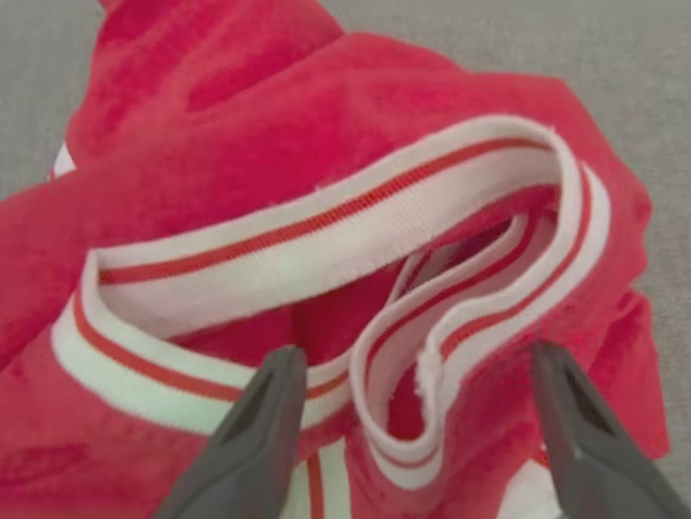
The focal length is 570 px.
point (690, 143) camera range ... 9 in.
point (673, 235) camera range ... 8 in.
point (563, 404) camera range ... 3 in.
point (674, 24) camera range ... 10 in.
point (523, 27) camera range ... 10 in.
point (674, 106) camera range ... 9 in.
